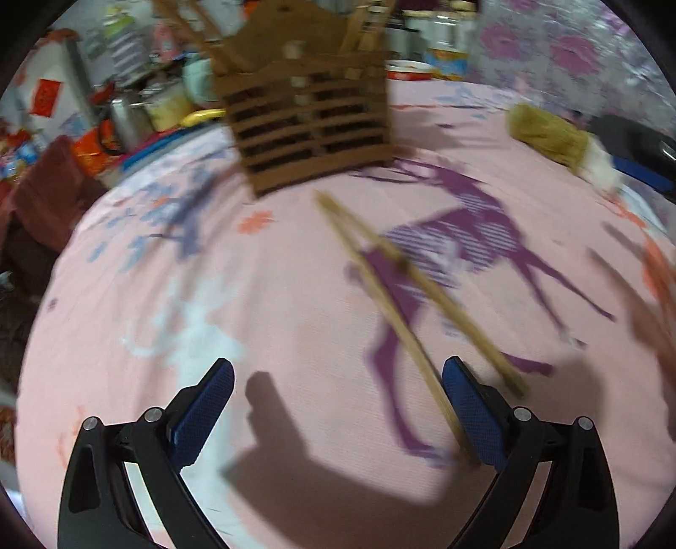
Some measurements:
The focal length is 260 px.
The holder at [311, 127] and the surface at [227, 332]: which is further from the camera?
The holder at [311, 127]

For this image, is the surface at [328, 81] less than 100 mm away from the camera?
No

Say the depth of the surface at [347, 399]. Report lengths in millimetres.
110 mm

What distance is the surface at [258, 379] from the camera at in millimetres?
119 mm

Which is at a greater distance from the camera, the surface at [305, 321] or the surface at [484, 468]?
The surface at [305, 321]

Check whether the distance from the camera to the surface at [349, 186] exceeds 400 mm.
No

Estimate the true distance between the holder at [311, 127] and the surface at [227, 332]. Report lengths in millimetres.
170 mm

